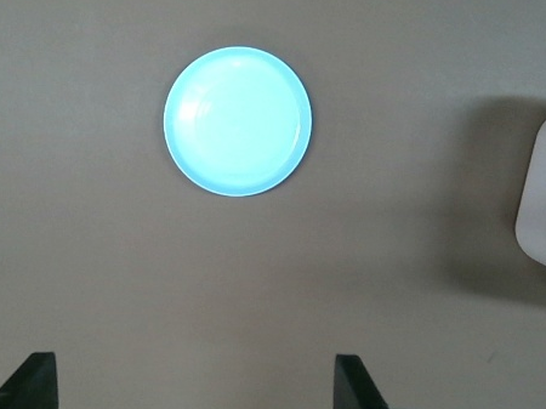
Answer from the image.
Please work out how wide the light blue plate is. 18.5 centimeters
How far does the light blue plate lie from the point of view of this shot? 60.0 centimeters
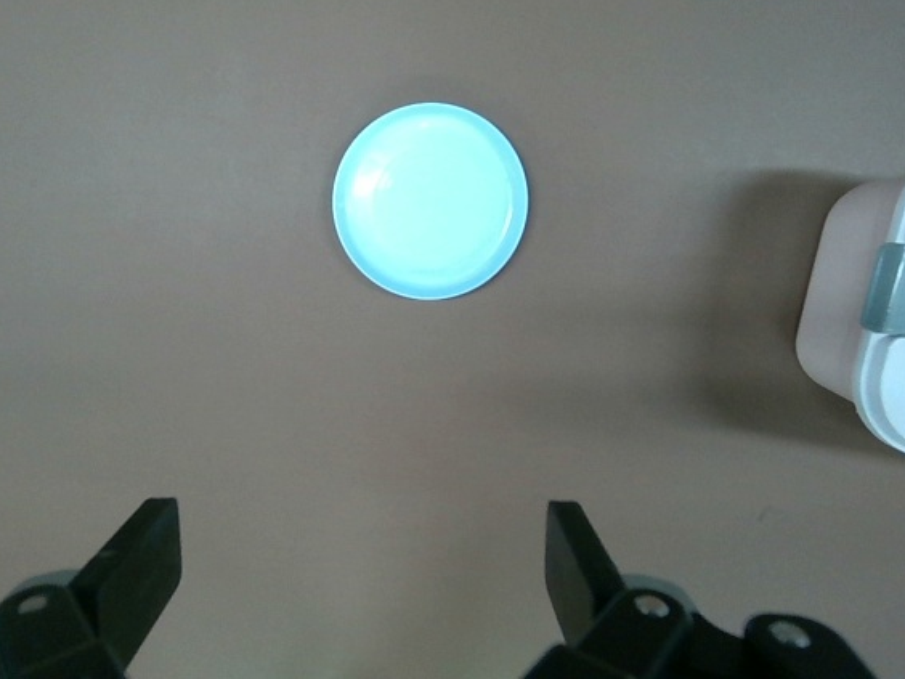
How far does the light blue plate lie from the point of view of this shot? 60.3 centimeters
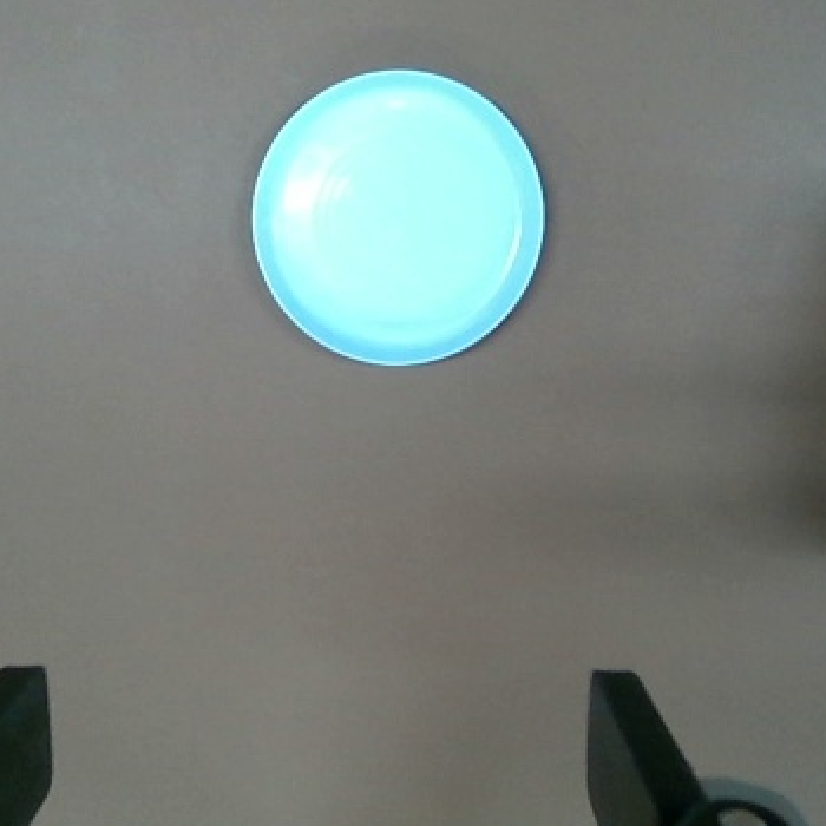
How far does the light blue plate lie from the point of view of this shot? 59.0 centimeters
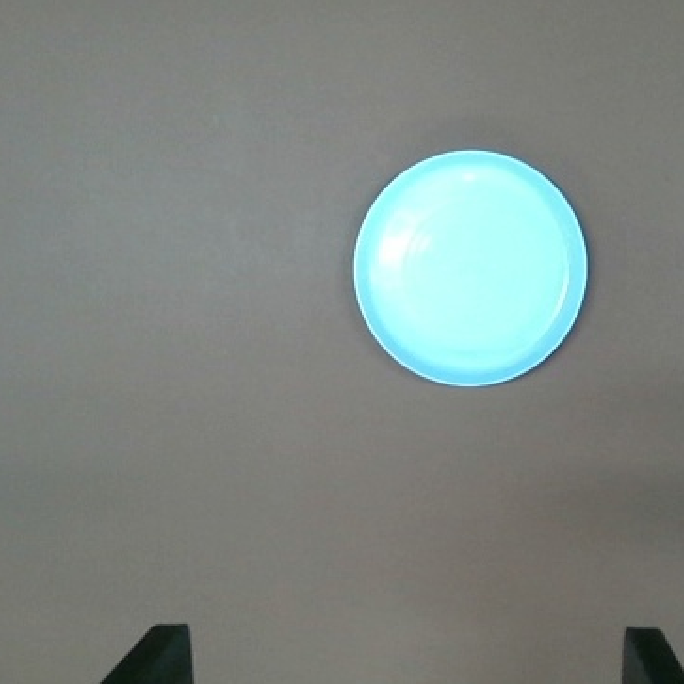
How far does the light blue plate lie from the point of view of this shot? 58.9 centimeters
